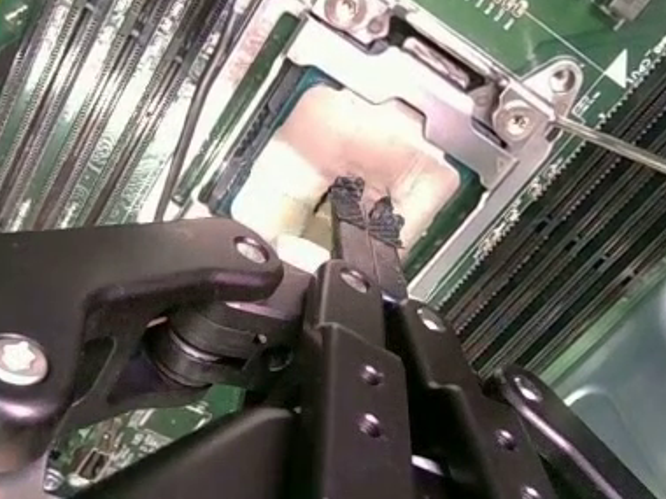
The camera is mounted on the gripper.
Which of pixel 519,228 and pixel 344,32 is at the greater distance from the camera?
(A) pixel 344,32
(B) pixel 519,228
(B) pixel 519,228
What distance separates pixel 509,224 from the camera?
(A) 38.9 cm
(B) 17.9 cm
(B) 17.9 cm
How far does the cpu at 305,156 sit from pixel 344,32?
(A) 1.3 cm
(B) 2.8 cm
(B) 2.8 cm
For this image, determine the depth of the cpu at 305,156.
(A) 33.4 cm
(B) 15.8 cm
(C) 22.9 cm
(B) 15.8 cm
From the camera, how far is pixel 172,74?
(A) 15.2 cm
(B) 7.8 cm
(A) 15.2 cm
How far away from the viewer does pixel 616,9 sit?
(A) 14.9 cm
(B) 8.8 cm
(A) 14.9 cm
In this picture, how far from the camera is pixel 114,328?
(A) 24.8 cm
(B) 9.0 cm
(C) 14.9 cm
(B) 9.0 cm
